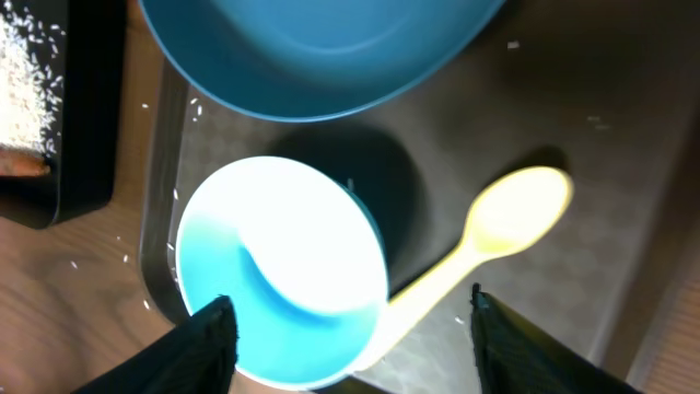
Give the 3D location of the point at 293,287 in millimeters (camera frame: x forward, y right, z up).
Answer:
(219, -33, -57)

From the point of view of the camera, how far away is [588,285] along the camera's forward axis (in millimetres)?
173

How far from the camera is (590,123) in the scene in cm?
16.7

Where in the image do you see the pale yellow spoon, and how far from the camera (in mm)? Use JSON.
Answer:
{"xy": [503, 223], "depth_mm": 173}

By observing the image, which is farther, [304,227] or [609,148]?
[304,227]

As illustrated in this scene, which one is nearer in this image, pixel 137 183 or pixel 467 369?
pixel 467 369

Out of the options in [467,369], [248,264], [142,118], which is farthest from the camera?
[142,118]

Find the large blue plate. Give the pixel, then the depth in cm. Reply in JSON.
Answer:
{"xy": [318, 45], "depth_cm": 20.4}

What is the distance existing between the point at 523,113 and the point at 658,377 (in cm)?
14.1

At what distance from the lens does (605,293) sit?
0.172 m

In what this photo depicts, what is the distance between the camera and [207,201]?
19.7cm

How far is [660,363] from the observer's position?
167mm

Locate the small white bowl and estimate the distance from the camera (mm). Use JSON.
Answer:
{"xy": [279, 275], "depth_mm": 222}

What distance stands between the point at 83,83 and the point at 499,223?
0.885 feet

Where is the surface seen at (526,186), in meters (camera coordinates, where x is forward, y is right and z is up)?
(0.166, 0.085, 0.004)

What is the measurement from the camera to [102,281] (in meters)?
0.289

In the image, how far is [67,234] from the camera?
0.296 metres

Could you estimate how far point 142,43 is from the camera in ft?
0.814

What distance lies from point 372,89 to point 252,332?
0.150m

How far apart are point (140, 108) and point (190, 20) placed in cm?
9.1
